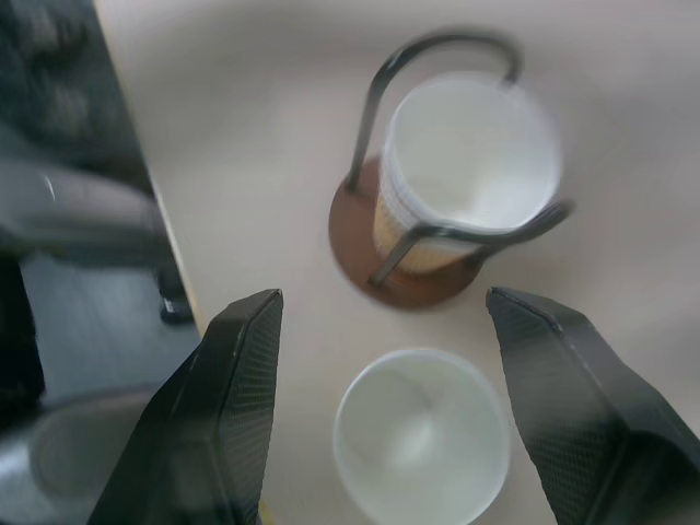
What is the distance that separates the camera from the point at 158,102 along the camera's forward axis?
29.9 centimetres

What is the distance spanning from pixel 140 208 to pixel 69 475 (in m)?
0.255

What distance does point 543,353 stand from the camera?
0.253 feet

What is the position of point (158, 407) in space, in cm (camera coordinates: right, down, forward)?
(-2.7, 2.1, 6.2)

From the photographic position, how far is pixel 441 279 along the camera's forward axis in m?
0.278

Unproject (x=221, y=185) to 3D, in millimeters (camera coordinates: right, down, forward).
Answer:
(-82, -51, 286)

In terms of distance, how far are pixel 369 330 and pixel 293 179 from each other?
0.367ft

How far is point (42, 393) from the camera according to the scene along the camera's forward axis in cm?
34.8

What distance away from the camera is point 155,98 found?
300 millimetres

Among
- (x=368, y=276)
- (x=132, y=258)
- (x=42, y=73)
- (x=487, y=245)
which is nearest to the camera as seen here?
(x=487, y=245)

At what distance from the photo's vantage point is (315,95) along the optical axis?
0.997ft

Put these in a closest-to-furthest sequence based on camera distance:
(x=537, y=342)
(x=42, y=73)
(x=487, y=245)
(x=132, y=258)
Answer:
1. (x=537, y=342)
2. (x=487, y=245)
3. (x=132, y=258)
4. (x=42, y=73)

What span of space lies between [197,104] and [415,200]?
0.193 m

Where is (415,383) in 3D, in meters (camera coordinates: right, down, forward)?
(0.044, 0.075, 0.266)

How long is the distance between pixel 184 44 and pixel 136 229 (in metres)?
0.211

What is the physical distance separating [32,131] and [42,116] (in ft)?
0.180

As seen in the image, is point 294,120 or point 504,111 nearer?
point 504,111

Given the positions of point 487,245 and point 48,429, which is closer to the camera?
point 487,245

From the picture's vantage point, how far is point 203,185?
28.6cm

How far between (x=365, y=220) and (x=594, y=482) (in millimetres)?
228

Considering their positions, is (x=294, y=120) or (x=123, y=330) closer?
(x=294, y=120)

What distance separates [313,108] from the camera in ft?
0.989

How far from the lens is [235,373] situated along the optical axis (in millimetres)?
67
